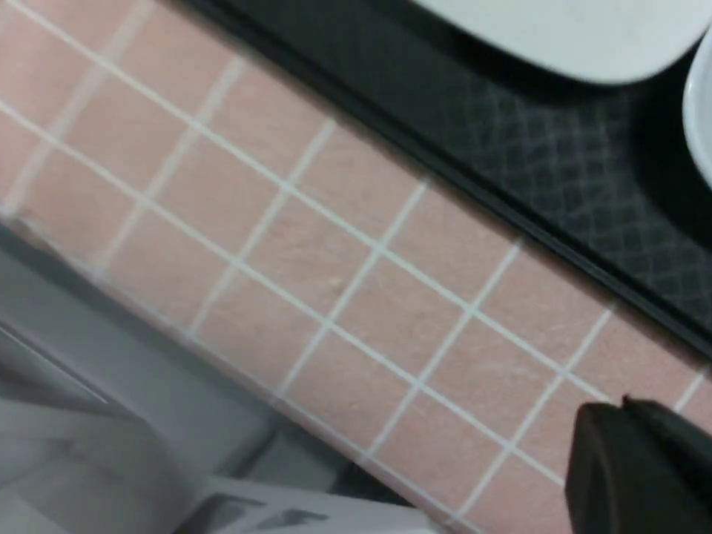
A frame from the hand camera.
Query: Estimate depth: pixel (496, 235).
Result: 29.0 centimeters.
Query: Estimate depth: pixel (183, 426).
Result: 57.1 centimeters.
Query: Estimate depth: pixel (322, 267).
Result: 29.7 centimeters.
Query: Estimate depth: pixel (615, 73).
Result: 25.6 centimeters.
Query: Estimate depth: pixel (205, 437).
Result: 57.3 centimeters.
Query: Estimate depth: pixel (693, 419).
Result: 28.9 centimeters.
